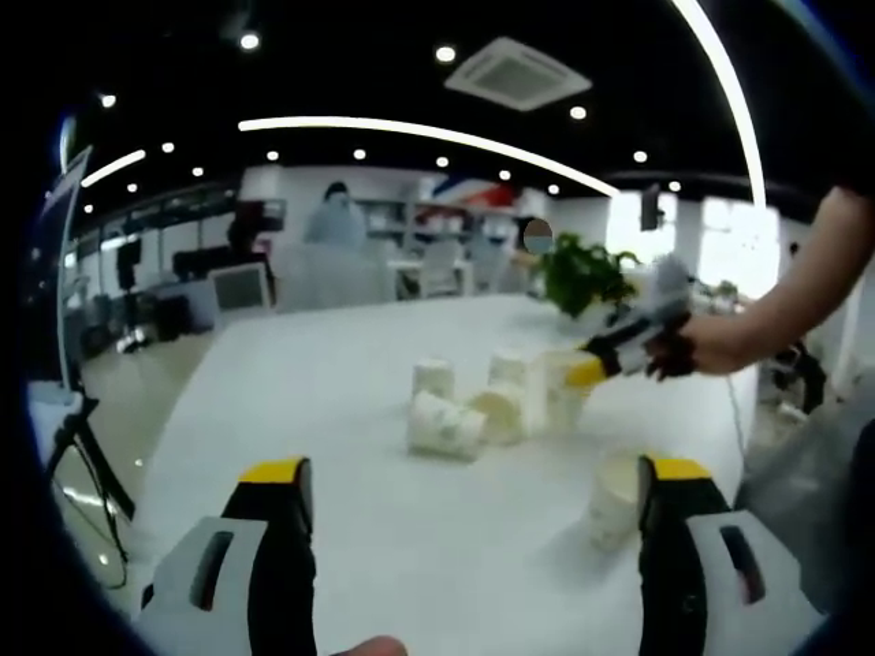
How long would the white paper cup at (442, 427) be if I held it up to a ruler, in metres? Approx. 0.088 m
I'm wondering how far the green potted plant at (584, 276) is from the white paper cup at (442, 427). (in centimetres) Approx. 59.4 cm
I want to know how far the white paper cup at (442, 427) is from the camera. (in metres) Approx. 0.316 m
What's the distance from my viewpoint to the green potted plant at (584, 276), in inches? Approx. 28.6 in
